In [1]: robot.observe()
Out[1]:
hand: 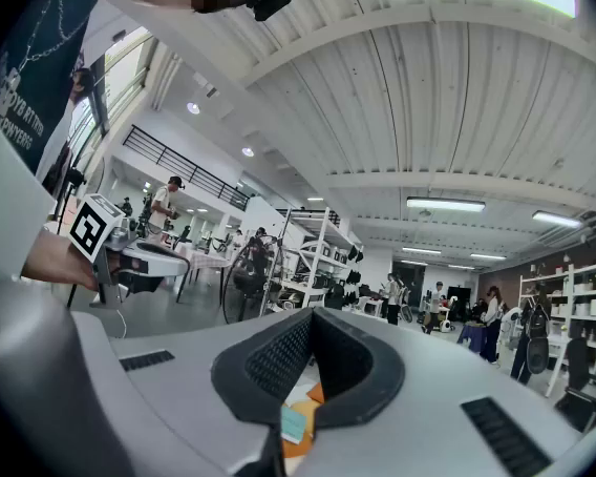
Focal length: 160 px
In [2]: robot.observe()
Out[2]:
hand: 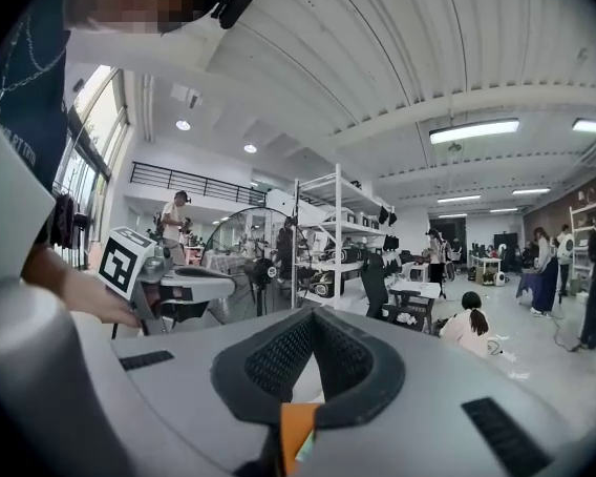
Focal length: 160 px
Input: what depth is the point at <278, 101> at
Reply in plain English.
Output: About 1.52 meters from the camera.
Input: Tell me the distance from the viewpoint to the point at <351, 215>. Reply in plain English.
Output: It's roughly 1.86 meters from the lens.
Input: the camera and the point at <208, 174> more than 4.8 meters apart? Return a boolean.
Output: True
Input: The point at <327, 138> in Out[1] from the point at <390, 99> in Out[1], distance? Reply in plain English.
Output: I get 0.98 meters.
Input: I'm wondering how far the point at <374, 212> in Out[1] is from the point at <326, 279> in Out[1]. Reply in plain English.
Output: 2.44 meters or so.
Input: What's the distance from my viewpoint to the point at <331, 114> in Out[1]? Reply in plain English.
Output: About 1.49 meters from the camera.
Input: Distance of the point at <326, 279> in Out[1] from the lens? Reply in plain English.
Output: Roughly 2.23 meters.
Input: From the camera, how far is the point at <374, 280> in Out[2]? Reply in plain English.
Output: Depth: 1.60 meters.
